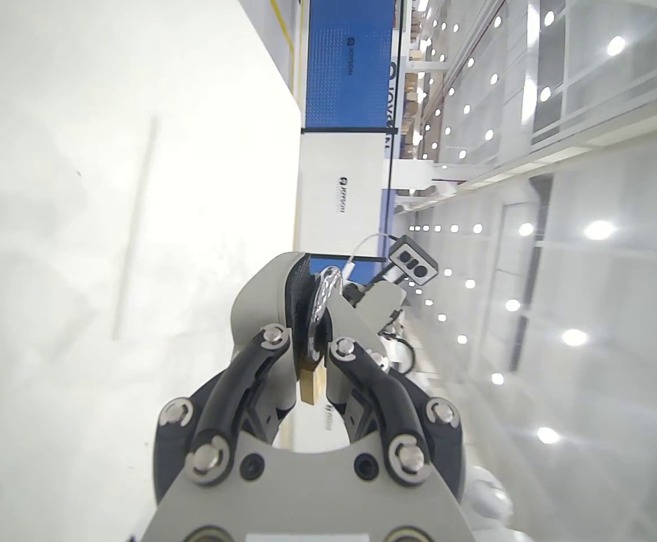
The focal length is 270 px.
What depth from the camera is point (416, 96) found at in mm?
5441

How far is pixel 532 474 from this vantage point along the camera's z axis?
388.5 cm

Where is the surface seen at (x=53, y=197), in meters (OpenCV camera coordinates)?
(-0.167, -0.045, 0.149)

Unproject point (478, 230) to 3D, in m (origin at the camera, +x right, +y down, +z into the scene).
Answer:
(2.967, -0.808, 5.475)

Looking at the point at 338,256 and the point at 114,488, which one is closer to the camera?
the point at 114,488

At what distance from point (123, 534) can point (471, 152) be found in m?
6.316

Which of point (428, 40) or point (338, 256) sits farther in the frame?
point (428, 40)

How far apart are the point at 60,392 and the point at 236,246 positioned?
280mm

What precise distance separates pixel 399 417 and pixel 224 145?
37.6 cm

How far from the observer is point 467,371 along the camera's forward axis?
553.4 centimetres

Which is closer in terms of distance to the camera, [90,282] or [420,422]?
[420,422]

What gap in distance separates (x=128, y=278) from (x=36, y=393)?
9.9cm

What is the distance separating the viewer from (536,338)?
161.99 inches

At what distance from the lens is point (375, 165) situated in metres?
2.996

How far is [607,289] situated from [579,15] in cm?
339.2

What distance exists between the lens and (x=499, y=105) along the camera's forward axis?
4.497 metres

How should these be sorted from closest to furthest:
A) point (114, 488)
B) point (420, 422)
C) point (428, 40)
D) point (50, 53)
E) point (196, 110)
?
point (420, 422) → point (50, 53) → point (114, 488) → point (196, 110) → point (428, 40)

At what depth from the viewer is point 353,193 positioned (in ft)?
9.971

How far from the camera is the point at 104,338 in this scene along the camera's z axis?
0.195 meters

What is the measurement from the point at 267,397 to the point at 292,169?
2.231 ft

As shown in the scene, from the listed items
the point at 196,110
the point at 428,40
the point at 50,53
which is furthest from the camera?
the point at 428,40

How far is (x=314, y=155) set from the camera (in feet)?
10.030

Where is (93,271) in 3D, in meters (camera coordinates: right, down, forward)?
(-0.169, 0.000, 0.182)
